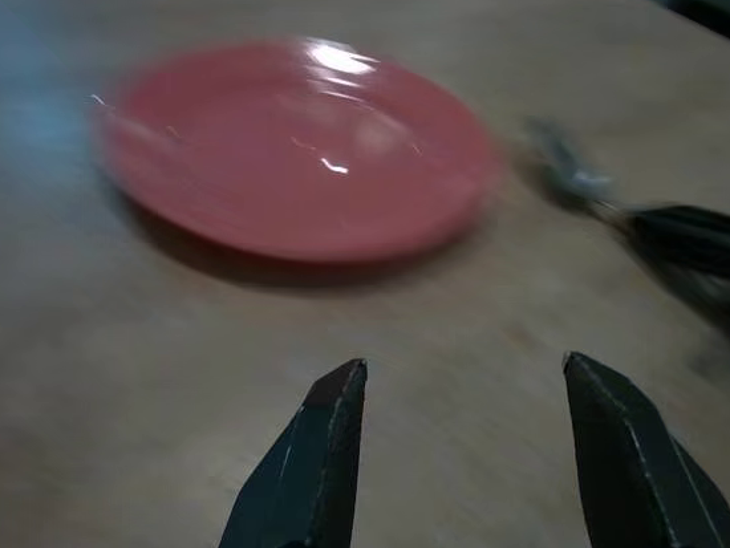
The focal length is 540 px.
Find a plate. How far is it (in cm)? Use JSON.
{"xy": [301, 150], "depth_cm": 29.6}
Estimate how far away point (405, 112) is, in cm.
34.5
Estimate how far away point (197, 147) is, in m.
0.271
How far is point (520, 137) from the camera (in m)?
0.359
